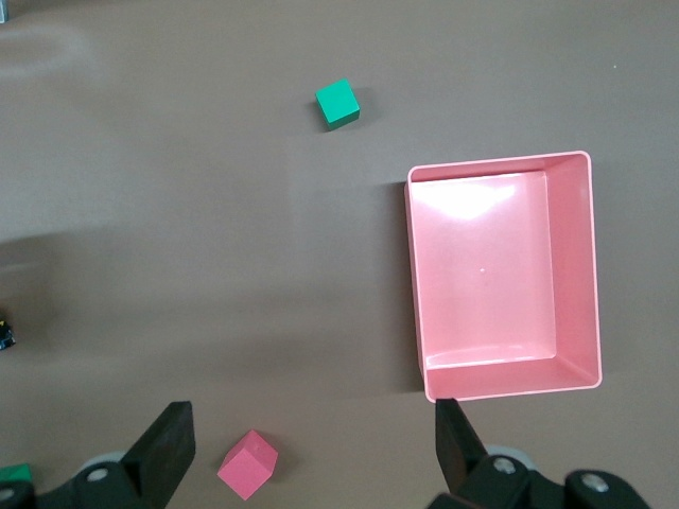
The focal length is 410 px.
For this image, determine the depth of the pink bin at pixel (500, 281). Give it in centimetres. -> 64.1 cm.
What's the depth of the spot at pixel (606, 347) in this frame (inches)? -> 25.5 in.
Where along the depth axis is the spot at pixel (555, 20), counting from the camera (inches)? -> 24.1 in.
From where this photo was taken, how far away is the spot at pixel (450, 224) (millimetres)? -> 636 mm.
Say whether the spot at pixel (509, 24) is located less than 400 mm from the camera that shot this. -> No.
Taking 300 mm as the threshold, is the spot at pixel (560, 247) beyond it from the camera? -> Yes.
